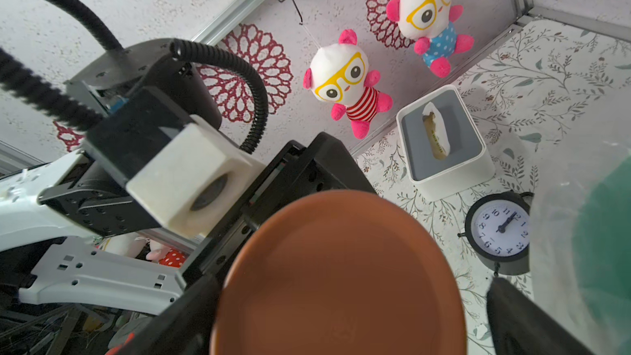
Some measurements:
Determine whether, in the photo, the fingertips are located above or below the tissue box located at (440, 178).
In the photo, the fingertips are below the tissue box located at (440, 178).
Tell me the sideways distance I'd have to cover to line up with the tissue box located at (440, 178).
The lateral move that lines the hand up with the tissue box located at (440, 178) is 131mm to the right.
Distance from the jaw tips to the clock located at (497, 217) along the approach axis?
The fingertips would come level with the clock located at (497, 217) after a forward move of 221mm.
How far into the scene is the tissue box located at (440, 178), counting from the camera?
Relative to the camera, the tissue box located at (440, 178) sits at a depth of 426mm.
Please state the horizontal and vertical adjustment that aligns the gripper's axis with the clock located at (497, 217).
The sideways and vertical offset from the gripper's axis to the clock located at (497, 217) is 188mm to the right and 163mm down.
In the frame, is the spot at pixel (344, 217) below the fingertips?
No.
